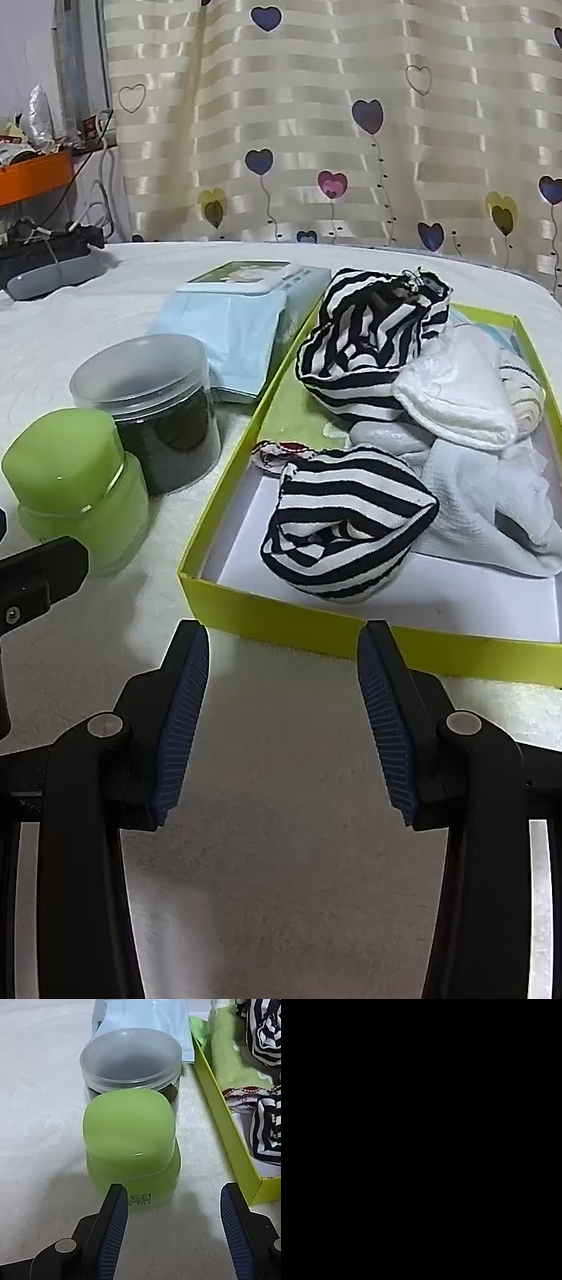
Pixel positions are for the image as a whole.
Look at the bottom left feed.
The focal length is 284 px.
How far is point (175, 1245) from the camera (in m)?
0.154
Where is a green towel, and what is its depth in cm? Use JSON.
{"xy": [235, 1054], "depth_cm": 21.6}
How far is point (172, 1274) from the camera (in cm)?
14.1
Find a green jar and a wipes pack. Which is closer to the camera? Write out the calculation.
Green jar: at (130, 1137), depth ≈ 13.6 cm
Wipes pack: at (139, 1008), depth ≈ 23.1 cm
Compare the depths: 13.6 < 23.1
Closer: green jar
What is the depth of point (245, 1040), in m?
0.225
